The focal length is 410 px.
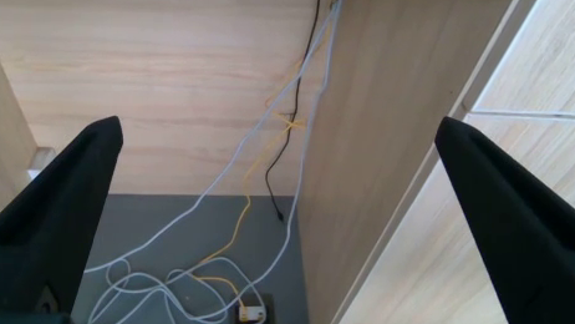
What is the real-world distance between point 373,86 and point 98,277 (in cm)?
84.6

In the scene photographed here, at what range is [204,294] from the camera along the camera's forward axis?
3.502 ft

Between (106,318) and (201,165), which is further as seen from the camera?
(201,165)

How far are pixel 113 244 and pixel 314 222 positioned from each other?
0.544 m

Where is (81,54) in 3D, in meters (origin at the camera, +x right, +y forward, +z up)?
(-0.444, 0.858, 0.231)

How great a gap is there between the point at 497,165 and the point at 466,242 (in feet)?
1.767

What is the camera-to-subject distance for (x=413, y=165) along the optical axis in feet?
1.716

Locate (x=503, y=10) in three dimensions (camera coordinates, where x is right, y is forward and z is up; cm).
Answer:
(18.0, 36.3, 12.7)

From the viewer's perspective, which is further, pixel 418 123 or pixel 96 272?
pixel 96 272

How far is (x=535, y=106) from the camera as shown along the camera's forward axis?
1.357 ft

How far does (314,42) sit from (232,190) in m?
0.540

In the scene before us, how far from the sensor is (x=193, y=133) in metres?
1.055

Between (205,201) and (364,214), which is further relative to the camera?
(205,201)

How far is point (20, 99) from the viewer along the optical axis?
0.938m

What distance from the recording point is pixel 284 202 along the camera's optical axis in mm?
1244

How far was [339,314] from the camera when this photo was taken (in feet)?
2.694

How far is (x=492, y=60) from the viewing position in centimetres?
38.4

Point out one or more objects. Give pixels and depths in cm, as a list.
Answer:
- floor (153,224): 115.8 cm
